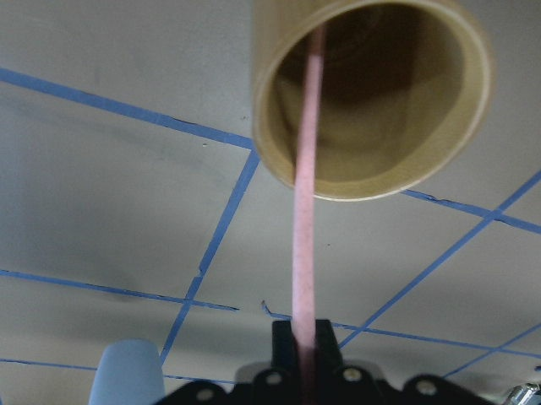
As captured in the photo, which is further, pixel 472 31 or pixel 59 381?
pixel 59 381

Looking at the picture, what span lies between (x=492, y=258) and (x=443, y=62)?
1.151 feet

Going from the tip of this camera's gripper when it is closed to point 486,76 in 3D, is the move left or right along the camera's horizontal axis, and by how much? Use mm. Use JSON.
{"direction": "right", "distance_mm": 58}

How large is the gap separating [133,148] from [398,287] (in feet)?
1.101

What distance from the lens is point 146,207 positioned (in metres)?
0.346

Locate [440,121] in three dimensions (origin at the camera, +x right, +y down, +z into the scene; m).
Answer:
(0.064, -0.030, 0.150)

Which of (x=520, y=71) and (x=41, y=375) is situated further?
(x=41, y=375)

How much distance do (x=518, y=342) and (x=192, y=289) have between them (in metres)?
0.508

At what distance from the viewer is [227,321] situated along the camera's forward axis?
50.2 cm

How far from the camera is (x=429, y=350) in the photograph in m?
0.606

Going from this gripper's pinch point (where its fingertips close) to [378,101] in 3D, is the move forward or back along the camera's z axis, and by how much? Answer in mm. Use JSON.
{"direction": "forward", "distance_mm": 33}

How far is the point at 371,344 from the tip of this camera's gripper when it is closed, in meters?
0.464

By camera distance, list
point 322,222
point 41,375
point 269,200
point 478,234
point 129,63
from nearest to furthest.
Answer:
point 129,63 < point 269,200 < point 322,222 < point 478,234 < point 41,375

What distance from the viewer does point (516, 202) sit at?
366 mm

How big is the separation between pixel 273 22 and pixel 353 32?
12.2 centimetres

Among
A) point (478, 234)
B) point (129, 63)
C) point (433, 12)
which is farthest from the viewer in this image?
point (478, 234)

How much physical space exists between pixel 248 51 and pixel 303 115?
0.104m

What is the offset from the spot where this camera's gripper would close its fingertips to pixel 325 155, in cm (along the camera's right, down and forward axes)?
(1.2, -8.0, 1.5)

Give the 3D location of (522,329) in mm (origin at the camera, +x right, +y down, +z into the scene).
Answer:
(362, 190, 568)

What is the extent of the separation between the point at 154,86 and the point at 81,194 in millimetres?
128

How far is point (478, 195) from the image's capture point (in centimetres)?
35.6

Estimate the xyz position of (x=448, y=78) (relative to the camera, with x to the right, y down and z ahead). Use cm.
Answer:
(6.5, -4.6, 14.7)

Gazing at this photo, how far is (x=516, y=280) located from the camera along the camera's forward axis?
46.7 centimetres

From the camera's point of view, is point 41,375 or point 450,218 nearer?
point 450,218

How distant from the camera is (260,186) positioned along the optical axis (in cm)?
33.4

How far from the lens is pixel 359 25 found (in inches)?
9.01

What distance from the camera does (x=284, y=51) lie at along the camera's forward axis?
116 mm
